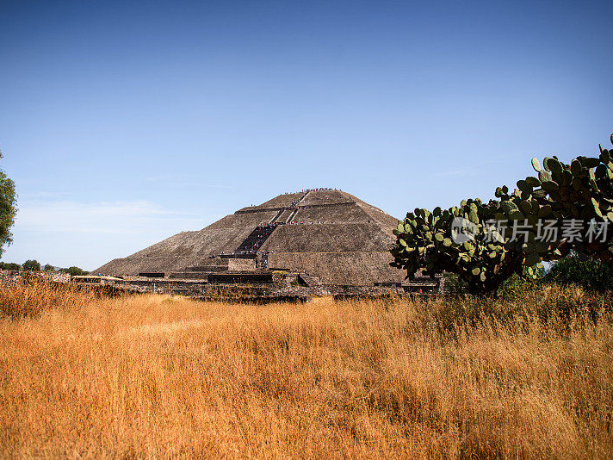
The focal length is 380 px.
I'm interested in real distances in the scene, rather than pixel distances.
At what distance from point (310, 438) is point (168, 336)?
4726 mm

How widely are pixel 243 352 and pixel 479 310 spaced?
17.0 feet

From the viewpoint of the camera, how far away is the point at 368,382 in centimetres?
524

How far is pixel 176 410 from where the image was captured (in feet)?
13.2

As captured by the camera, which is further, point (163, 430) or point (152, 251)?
point (152, 251)

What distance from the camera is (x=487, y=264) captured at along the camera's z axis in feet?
36.4

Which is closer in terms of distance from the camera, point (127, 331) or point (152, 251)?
point (127, 331)

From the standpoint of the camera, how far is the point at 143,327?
28.2 feet

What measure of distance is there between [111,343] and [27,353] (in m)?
1.17

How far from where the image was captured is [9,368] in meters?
4.88

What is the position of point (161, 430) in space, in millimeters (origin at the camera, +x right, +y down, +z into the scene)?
(-1401, 1932, 3632)

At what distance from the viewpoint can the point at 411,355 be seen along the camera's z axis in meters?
5.76

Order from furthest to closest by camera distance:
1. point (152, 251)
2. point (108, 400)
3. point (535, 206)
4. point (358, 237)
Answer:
point (152, 251) → point (358, 237) → point (535, 206) → point (108, 400)

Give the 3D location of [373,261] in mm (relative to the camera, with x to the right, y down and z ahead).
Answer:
(5793, 2751, 33236)

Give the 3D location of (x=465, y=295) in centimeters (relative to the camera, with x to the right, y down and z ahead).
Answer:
(478, 199, 1157)

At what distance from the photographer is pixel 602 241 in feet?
21.4

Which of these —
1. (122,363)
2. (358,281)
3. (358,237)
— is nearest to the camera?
(122,363)

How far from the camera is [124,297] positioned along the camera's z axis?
514 inches

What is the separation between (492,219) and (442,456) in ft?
30.3

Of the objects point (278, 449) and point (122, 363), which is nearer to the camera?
point (278, 449)

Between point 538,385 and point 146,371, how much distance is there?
4.92 m

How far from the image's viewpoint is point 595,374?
452cm

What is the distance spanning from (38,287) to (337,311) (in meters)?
8.10
